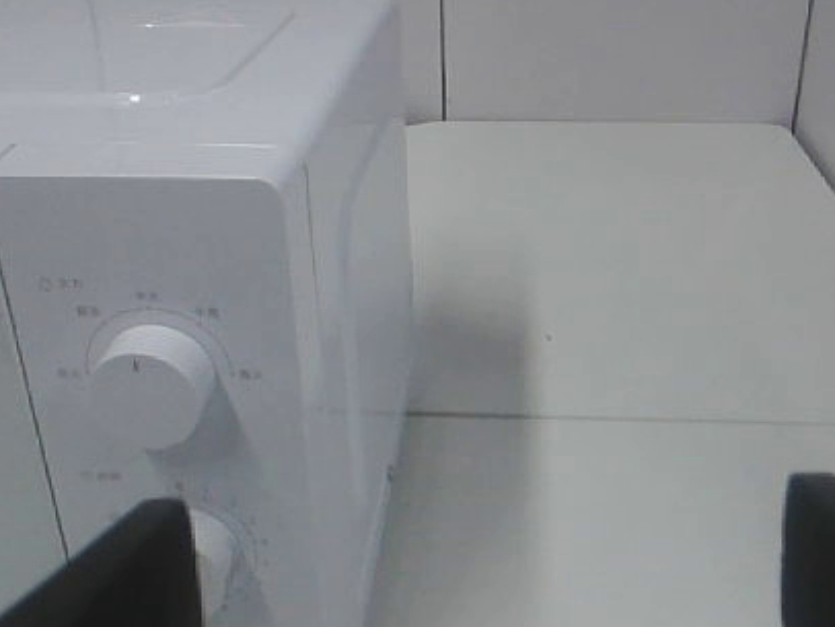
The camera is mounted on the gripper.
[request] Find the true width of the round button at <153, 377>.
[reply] 3.4 centimeters
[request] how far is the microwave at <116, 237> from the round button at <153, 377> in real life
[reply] 4.4 centimeters
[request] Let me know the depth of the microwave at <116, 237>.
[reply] 30.8 centimeters
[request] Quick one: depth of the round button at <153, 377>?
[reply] 31.6 centimeters
